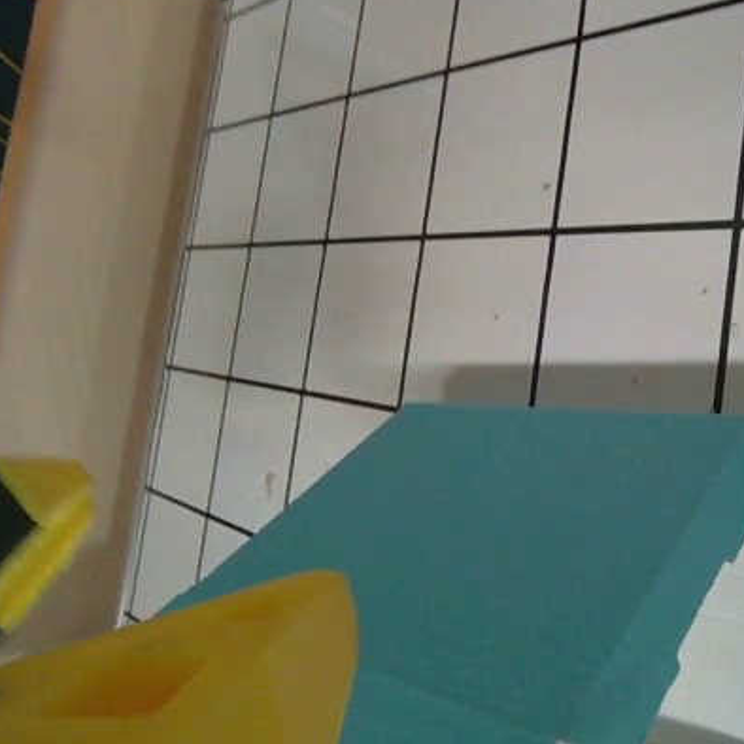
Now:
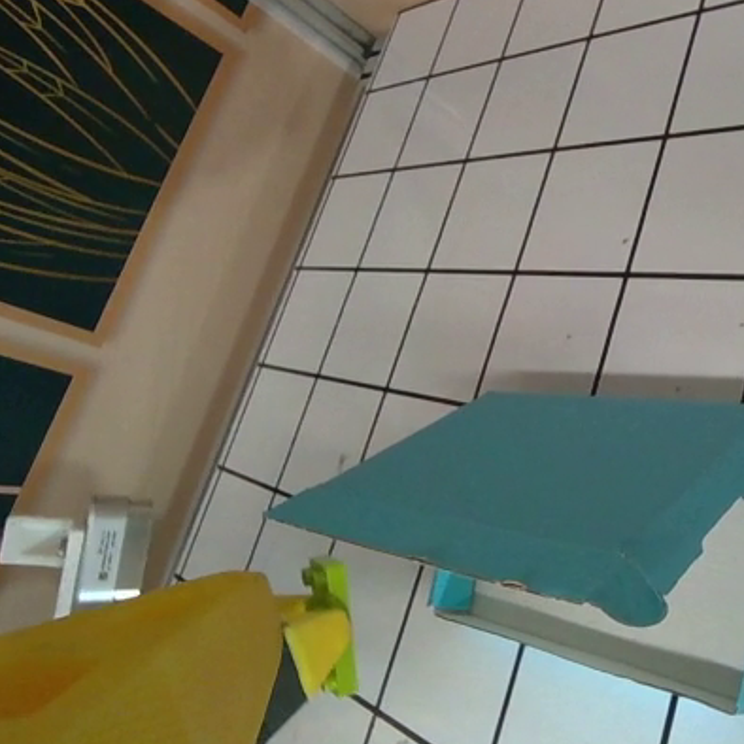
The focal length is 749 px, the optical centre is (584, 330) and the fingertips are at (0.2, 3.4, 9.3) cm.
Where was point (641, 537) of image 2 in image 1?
[586, 699]
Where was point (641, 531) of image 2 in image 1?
[588, 685]
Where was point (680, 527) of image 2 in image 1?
[644, 653]
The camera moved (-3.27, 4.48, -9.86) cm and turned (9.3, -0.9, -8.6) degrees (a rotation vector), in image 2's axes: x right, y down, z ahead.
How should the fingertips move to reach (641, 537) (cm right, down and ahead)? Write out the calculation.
In image 1: (586, 699)
Lens distortion: small
Corrected for the turn = (586, 699) rotated by (-9.3, 0.9, 8.6) degrees = (528, 861)
Disparity in y = 861 - 537 = 324 px
Pixels from centre = 861 - 330 = 531 px
Depth = (focal length * move down - pixels from centre * move ahead) / disparity = (749 * 4.48 - 531 * (-9.86)) / 324 = (3355.52 - (-5235.66)) / 324 = 8591.18 / 324 = 26.5 cm
Right of the camera = (x - centre x) * depth / focal length = (641 - 584) * 26.5 / 749 = 2.0 cm
Down from the camera = (y - centre y) * depth / focal length = (537 - 330) * 26.5 / 749 = 7.3 cm
From the fingertips = (right, down, depth) - fingertips = (2.0, 7.3, 26.5) - (0.2, 3.4, 9.3) = (1.8, 3.9, 17.2) cm
Would the fingertips close on that exact spot? no
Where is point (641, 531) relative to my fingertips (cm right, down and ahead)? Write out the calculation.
In image 1: (588, 685)
Lens distortion: small
Corrected for the turn = (588, 685) rotated by (-9.3, 0.9, 8.6) degrees = (533, 844)
Disparity in y = 844 - 531 = 313 px
Pixels from centre = 844 - 330 = 514 px
Depth = (focal length * move down - pixels from centre * move ahead) / disparity = (749 * 4.48 - 514 * (-9.86)) / 313 = (3355.52 - (-5068.04)) / 313 = 8423.56 / 313 = 26.9 cm
Right of the camera = (x - centre x) * depth / focal length = (641 - 584) * 26.9 / 749 = 2.0 cm
Down from the camera = (y - centre y) * depth / focal length = (531 - 330) * 26.9 / 749 = 7.2 cm
From the fingertips = (right, down, depth) - fingertips = (2.0, 7.2, 26.9) - (0.2, 3.4, 9.3) = (1.8, 3.8, 17.6) cm
Would the fingertips close on that exact spot? no
